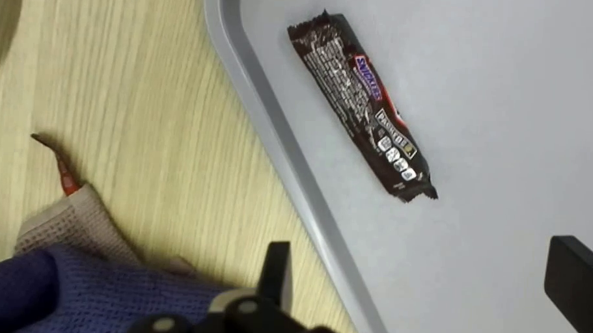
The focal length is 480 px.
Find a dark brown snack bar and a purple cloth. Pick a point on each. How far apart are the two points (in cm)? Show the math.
Dark brown snack bar: pixel (327, 47), depth ≈ 28.1 cm
Purple cloth: pixel (21, 328), depth ≈ 27.7 cm
Difference in the image plane ≈ 24.2 cm
Depth difference = 28.1 - 27.7 = 0.4 cm
Straight-line distance = sqrt(difference in the image plane^2 + depth difference^2) = sqrt(24.2^2 + 0.4^2) = 24.2 cm
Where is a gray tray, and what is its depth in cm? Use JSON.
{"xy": [550, 71], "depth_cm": 32.2}
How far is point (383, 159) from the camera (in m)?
0.303
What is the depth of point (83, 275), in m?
0.289
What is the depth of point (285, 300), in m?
0.134
